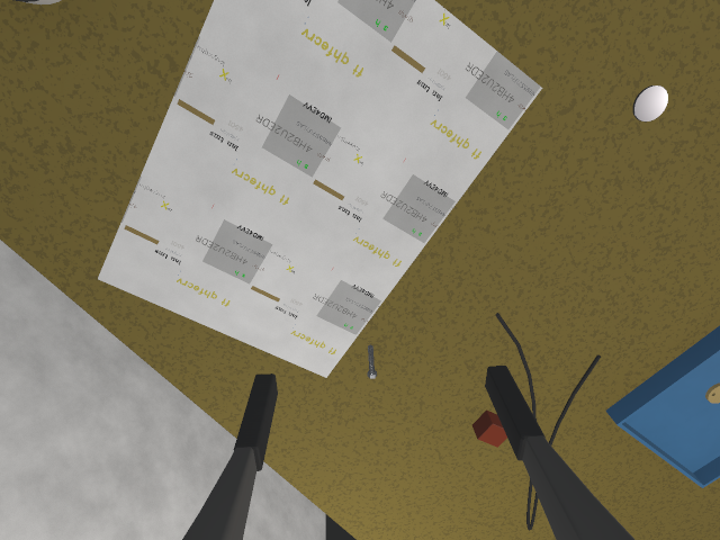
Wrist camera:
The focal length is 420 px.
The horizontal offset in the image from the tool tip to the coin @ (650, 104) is 0.207 meters to the right.
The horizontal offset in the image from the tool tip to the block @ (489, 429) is 0.126 meters to the right.
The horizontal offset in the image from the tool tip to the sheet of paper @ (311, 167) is 0.038 meters to the left.
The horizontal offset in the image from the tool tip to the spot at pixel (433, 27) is 0.045 meters to the right.
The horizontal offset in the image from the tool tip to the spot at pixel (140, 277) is 0.178 meters to the left.
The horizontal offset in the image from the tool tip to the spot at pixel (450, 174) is 0.066 meters to the right.
